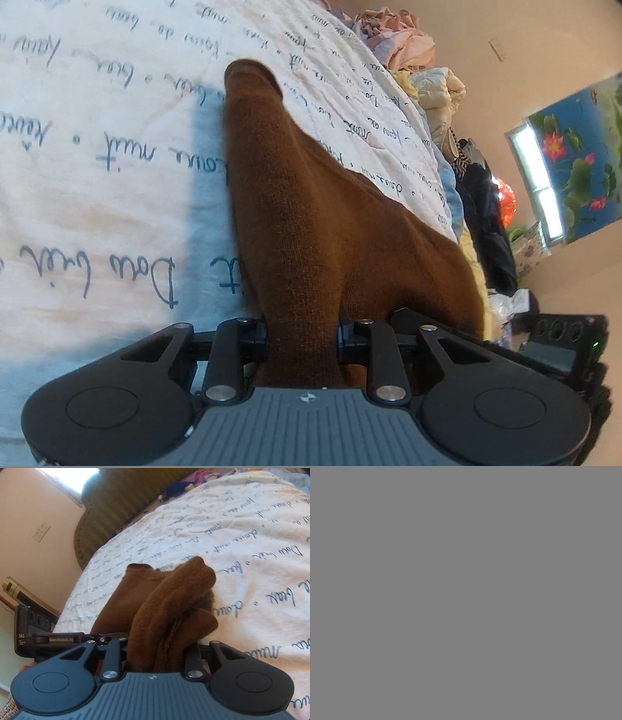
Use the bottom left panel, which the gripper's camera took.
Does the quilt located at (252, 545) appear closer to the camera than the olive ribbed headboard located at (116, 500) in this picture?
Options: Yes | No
Yes
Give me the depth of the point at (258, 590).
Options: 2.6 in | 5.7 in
5.7 in
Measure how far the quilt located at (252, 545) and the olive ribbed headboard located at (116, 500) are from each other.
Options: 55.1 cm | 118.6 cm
118.6 cm
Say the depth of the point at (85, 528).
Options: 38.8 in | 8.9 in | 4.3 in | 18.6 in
38.8 in
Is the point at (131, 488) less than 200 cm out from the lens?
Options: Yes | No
Yes
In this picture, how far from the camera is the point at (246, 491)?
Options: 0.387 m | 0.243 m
0.243 m
